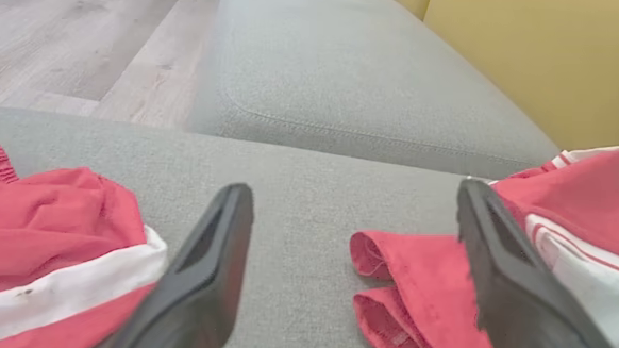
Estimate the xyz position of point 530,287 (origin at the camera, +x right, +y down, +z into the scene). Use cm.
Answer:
(3.2, 1.7, 7.4)

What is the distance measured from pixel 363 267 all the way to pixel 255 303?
75 mm

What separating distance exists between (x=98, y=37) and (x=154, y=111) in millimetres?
568

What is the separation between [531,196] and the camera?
31.3 cm

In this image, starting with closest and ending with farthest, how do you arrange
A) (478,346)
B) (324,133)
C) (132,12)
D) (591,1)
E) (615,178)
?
(478,346) < (615,178) < (324,133) < (591,1) < (132,12)

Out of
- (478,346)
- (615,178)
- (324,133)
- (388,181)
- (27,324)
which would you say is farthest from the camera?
(324,133)

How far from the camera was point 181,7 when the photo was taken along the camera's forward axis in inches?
89.12

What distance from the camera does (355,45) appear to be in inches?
35.74

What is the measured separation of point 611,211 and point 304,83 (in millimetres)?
451

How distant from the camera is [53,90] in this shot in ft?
4.327

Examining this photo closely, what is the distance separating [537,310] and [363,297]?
0.234 m

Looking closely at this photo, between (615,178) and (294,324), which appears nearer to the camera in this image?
(294,324)

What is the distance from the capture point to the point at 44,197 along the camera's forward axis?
0.295 m

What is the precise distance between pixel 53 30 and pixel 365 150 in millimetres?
1412

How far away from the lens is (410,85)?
79.3 cm

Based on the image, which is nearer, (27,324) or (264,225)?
(27,324)

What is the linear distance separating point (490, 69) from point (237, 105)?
708mm

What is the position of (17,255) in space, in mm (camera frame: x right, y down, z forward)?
(-139, 39, 260)

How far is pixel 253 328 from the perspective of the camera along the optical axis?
0.287 metres

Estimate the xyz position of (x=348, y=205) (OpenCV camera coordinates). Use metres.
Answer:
(0.032, 0.026, 0.420)

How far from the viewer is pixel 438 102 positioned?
766mm

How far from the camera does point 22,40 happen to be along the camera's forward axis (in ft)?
5.090

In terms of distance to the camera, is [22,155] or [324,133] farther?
[324,133]
